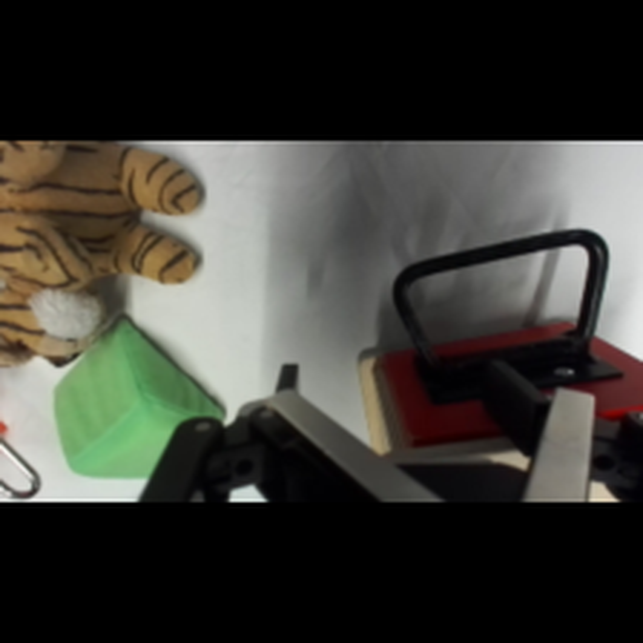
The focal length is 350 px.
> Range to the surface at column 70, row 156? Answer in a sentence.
The picture puts the surface at column 70, row 156 at a depth of 6.4 inches.
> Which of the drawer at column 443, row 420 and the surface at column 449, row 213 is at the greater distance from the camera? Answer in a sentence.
For the drawer at column 443, row 420 versus the surface at column 449, row 213, the deeper object is the surface at column 449, row 213.
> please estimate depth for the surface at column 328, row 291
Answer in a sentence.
Looking through the camera, the surface at column 328, row 291 is about 8.7 inches away.
